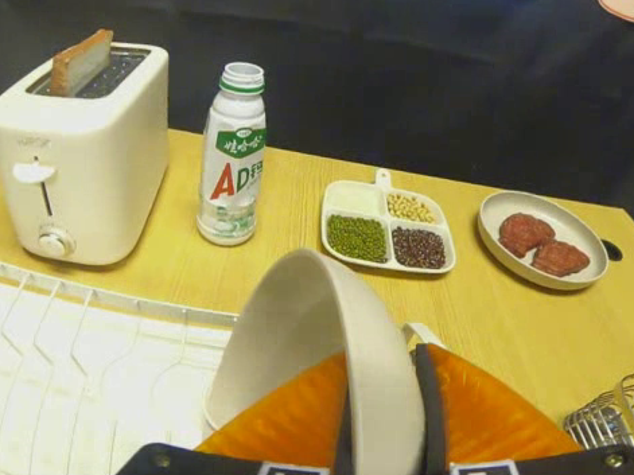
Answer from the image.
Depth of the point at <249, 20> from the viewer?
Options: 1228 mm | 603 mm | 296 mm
603 mm
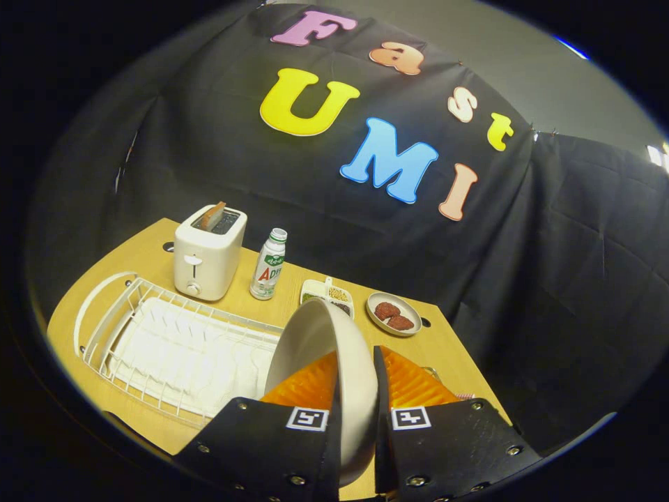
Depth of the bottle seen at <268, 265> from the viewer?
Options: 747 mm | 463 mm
463 mm
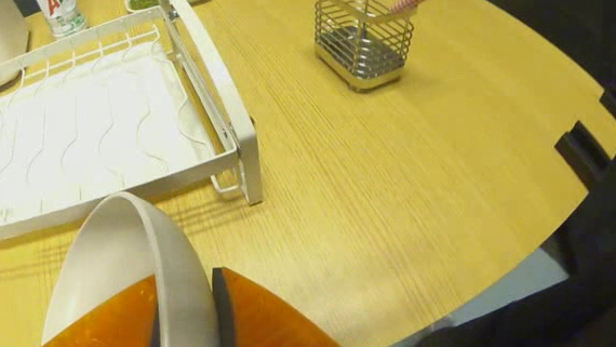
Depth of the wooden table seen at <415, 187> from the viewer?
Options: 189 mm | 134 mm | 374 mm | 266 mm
266 mm
